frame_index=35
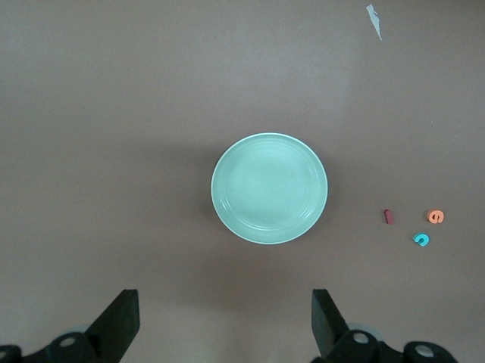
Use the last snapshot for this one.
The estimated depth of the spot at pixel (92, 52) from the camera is 47.8cm.
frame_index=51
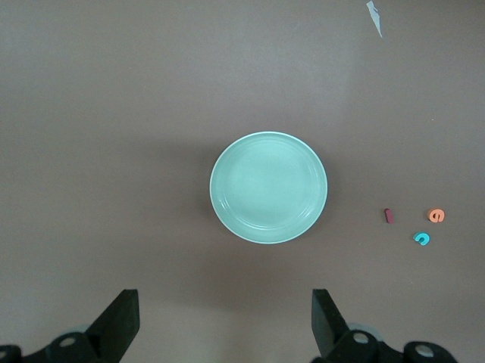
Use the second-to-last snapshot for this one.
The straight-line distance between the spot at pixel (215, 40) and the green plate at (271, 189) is 26.2cm.
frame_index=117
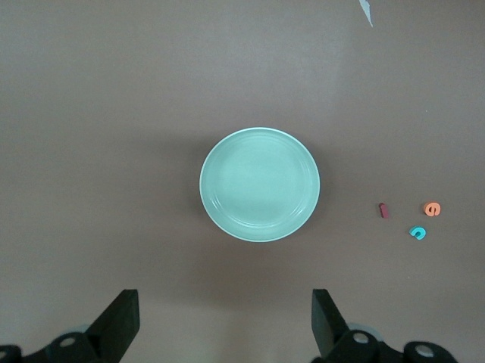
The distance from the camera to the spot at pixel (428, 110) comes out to 46.5cm.
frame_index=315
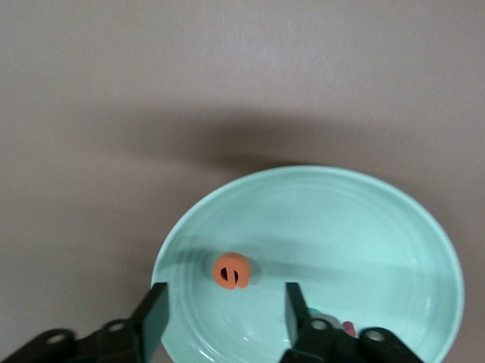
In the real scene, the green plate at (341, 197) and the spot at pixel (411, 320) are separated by 10.6cm, point to point.
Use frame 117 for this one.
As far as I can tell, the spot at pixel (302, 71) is 45.5cm from the camera.
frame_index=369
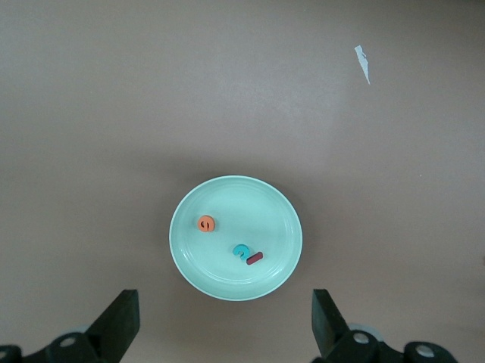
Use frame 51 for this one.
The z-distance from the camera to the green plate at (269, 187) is 51.4cm.
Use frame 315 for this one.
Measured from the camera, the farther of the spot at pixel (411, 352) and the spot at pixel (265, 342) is the spot at pixel (265, 342).
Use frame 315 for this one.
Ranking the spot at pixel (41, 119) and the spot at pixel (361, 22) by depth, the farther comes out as the spot at pixel (41, 119).
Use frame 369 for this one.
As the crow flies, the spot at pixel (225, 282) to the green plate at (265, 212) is 13.1cm.
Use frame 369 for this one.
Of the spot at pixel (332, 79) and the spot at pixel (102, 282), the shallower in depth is the spot at pixel (332, 79).
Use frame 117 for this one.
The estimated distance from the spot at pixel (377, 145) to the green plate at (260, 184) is 20.5cm.
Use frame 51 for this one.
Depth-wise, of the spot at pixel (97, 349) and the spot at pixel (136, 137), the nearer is the spot at pixel (97, 349).
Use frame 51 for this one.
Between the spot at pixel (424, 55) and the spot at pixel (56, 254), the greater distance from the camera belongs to the spot at pixel (56, 254).
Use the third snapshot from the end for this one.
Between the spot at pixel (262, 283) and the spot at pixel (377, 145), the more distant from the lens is the spot at pixel (262, 283).
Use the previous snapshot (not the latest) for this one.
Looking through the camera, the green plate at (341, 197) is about 18.2cm away.
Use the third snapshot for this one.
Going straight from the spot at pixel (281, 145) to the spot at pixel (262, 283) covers 27.1cm.
